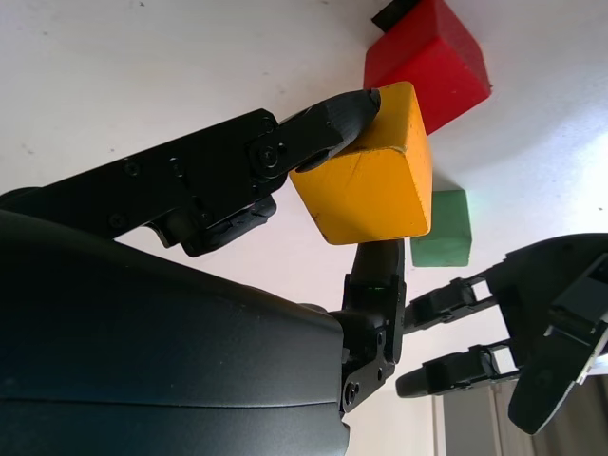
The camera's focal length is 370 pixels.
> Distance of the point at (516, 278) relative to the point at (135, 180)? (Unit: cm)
About 25.1 cm.
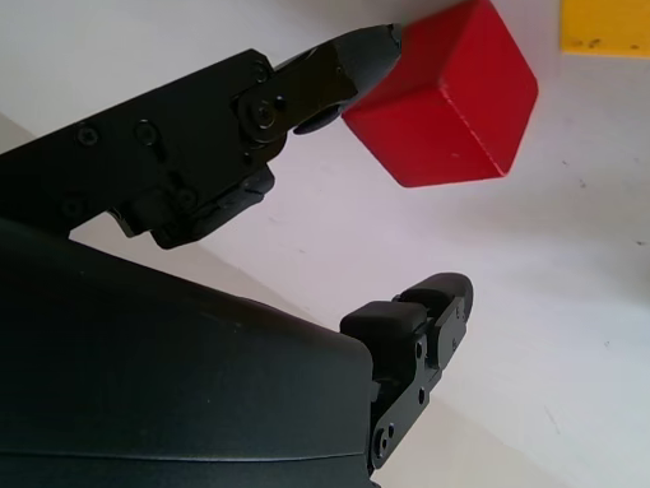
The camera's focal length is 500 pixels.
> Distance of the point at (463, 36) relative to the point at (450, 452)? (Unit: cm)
About 76.7 cm.
